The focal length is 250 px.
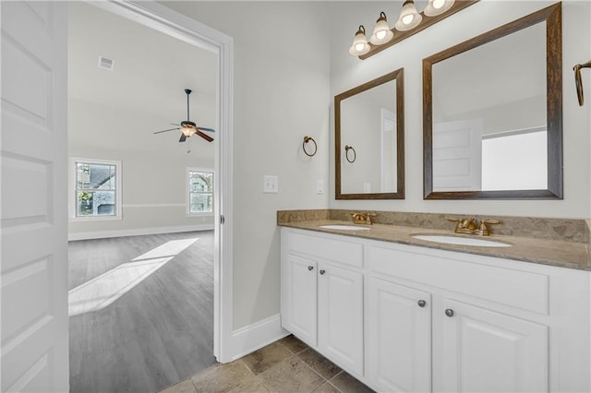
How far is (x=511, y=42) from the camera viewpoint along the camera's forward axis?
1.31 metres

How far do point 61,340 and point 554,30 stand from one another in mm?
2483

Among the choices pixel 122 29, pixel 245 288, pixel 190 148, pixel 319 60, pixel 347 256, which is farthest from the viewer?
pixel 190 148

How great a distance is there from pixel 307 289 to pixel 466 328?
897mm

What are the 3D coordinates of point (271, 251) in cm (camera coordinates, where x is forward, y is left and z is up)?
(184, 17, -41)

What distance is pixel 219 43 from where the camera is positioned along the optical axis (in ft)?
5.14

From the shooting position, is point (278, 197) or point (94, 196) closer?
point (278, 197)

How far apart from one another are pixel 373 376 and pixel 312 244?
2.46 feet

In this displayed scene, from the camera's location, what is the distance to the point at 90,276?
3.26 metres

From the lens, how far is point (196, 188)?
25.8 ft

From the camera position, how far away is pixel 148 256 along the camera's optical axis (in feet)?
14.2

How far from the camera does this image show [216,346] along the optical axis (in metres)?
1.61

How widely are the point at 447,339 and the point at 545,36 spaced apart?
1.50m

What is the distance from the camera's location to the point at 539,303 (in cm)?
80

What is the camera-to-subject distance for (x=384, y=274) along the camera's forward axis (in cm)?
122

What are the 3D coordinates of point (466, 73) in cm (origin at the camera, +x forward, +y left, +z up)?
(147, -101, 73)

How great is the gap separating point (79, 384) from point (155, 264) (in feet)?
8.75

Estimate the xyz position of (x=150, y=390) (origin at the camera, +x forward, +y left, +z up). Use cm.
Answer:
(136, 79, -106)

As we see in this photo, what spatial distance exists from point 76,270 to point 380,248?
4237mm

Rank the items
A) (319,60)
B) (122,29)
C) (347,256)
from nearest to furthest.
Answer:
1. (347,256)
2. (319,60)
3. (122,29)

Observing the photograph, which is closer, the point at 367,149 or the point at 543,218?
the point at 543,218

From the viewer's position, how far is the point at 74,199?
5863 millimetres

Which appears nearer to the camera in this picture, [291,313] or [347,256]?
[347,256]
